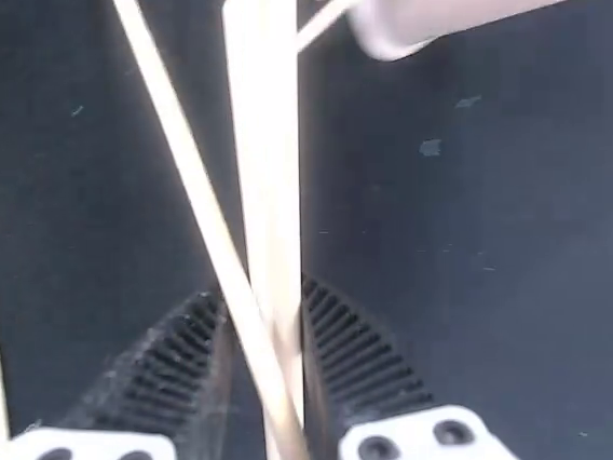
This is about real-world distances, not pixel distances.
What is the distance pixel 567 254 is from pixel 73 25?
1.056ft

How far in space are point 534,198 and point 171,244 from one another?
9.11 inches

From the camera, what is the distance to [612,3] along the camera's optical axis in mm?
323

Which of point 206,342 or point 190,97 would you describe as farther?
point 190,97

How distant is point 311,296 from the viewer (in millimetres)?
117

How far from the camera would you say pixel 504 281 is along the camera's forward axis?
31.2 cm

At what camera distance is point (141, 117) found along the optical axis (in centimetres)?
20.0

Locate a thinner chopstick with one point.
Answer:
(171, 123)

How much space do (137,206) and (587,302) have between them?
1.039 ft

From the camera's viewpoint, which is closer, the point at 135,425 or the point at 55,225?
the point at 135,425

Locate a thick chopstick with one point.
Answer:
(267, 156)

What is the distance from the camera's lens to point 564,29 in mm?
308

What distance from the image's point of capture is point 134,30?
0.195m

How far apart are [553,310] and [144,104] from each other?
0.959 ft

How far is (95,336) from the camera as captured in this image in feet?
0.668

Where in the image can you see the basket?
[473, 4]

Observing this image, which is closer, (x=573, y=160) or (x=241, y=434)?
(x=241, y=434)

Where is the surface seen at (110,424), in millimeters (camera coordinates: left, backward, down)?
(33, -83, 33)

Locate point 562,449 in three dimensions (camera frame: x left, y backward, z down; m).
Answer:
(-0.186, -0.362, 0.160)

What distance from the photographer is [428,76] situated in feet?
0.868
